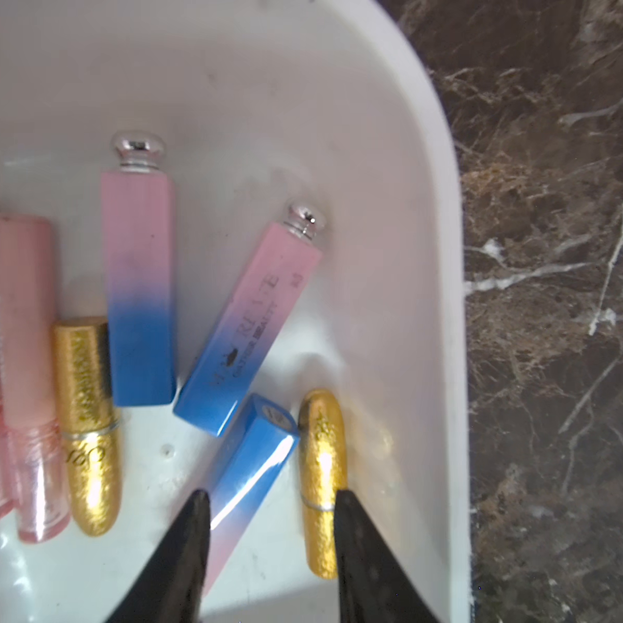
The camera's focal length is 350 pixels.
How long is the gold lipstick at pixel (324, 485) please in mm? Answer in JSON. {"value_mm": 69}
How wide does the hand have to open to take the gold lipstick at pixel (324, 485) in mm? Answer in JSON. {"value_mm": 18}
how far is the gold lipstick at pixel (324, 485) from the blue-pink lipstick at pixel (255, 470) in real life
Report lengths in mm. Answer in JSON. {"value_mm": 28}
